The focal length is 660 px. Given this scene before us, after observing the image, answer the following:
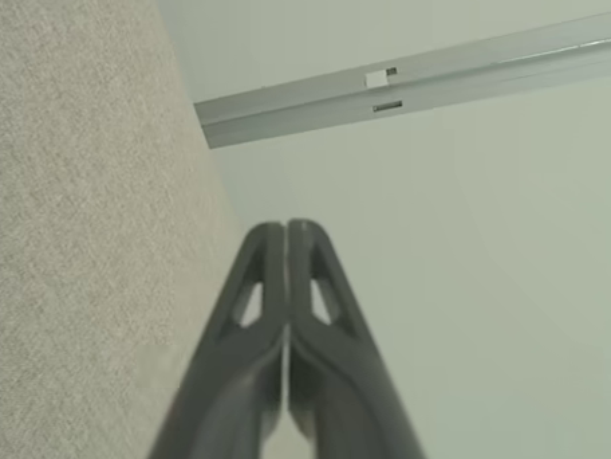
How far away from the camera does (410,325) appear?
909mm

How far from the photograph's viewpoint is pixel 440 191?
0.806m

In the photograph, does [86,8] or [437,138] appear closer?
[86,8]

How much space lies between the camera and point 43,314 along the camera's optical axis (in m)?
0.233

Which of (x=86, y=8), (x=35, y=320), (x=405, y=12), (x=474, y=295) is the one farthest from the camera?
(x=474, y=295)

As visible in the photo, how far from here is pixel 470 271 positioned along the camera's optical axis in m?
0.851

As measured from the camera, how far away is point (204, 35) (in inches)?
29.20

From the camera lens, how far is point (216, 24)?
28.86 inches

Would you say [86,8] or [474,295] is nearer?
[86,8]

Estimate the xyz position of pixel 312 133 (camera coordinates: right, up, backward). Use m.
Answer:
(0.009, 0.119, -0.797)

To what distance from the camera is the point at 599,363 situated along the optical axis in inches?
34.88

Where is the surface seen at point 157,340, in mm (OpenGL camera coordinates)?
(-72, -54, -316)

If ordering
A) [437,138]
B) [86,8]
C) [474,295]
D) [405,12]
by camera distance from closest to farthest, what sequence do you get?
[86,8], [405,12], [437,138], [474,295]

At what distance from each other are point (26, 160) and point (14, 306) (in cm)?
5.4

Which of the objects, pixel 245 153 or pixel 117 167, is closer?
pixel 117 167

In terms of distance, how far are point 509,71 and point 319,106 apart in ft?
0.705

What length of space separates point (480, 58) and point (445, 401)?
500 mm

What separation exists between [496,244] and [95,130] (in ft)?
2.092

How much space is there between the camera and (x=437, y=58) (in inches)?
28.27

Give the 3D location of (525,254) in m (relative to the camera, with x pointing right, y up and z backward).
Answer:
(0.272, -0.029, -0.823)

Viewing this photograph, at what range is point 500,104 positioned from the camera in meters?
0.736

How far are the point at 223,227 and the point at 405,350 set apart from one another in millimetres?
561

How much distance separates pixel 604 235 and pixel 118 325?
2.196 ft
